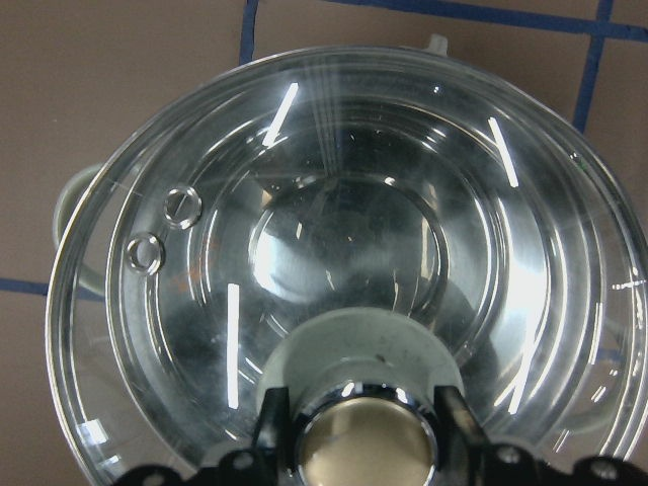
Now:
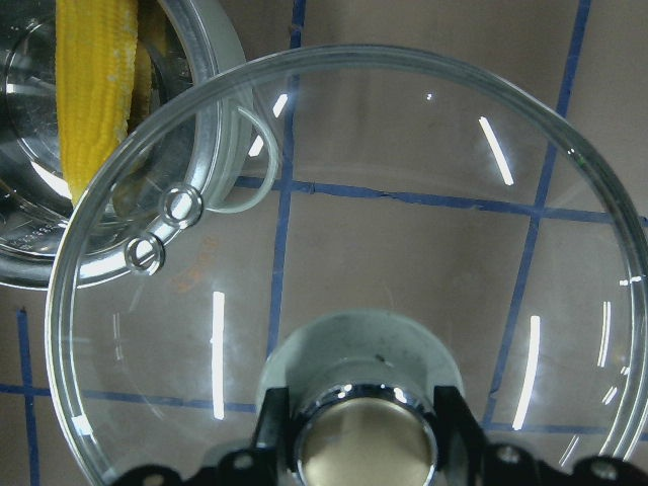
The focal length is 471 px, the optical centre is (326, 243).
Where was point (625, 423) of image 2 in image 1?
moved
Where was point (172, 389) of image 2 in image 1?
out of view
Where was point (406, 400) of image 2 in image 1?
moved
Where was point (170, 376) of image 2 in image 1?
out of view
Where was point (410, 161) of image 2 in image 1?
out of view
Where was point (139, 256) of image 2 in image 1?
moved
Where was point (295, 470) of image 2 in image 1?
moved
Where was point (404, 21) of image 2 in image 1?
out of view
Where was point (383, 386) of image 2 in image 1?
moved
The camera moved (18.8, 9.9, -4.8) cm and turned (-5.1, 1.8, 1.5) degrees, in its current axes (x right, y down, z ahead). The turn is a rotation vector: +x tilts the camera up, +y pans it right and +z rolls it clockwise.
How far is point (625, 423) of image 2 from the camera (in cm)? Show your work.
Same point in image 1: it moved, so can't triangulate
Depth by eye ≈ 19.5 cm
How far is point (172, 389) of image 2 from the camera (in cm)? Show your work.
Same point in image 1: out of view, so can't triangulate
Depth by eye ≈ 42.5 cm
